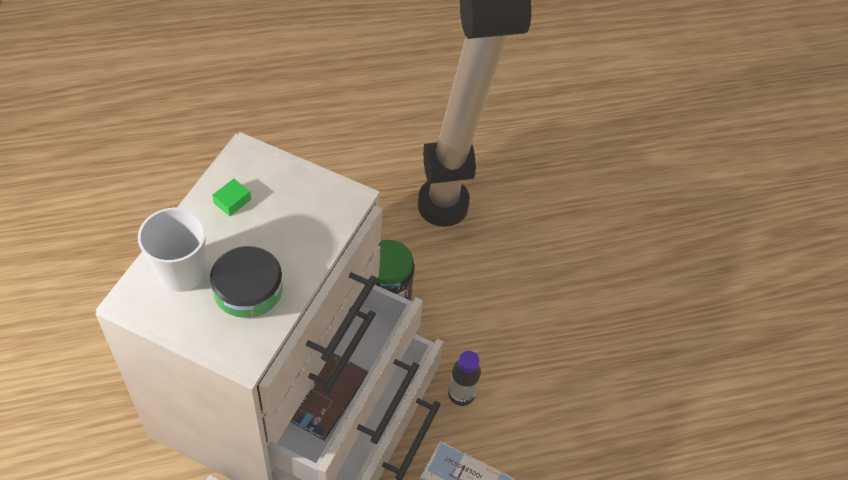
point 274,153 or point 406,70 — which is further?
point 406,70

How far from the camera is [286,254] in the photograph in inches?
47.99

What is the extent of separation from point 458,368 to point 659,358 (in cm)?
36.3

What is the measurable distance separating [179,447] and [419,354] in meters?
0.387

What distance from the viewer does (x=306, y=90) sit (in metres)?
1.871

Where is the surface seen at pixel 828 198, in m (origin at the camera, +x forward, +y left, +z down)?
(1.805, -0.750, -0.077)

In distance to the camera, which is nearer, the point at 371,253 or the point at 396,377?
the point at 371,253

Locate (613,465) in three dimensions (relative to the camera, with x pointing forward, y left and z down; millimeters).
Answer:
(1482, -289, 343)

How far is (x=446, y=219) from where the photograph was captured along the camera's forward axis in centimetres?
168.9

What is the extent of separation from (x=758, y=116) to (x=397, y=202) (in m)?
0.747

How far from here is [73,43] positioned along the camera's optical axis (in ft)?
6.234

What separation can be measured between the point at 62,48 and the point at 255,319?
39.32 inches

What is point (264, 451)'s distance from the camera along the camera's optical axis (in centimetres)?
127.0

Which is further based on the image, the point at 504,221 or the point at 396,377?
the point at 504,221

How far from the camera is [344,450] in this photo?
4.334ft

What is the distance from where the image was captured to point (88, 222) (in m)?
1.668

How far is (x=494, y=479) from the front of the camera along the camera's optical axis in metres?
1.381
